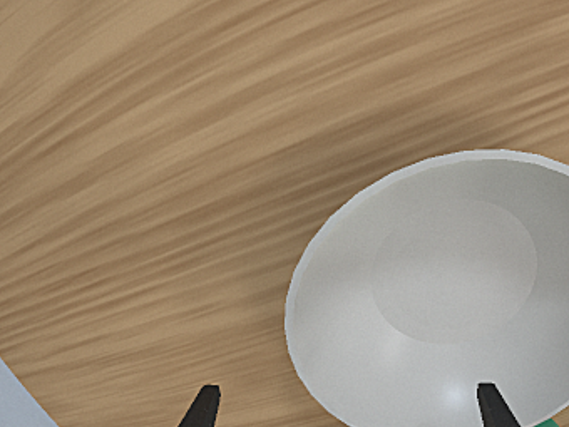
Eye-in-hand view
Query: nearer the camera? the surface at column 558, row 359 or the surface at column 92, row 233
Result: surface at column 558, row 359
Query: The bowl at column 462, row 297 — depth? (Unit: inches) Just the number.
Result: 7.9
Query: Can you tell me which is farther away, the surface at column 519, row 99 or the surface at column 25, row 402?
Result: surface at column 25, row 402
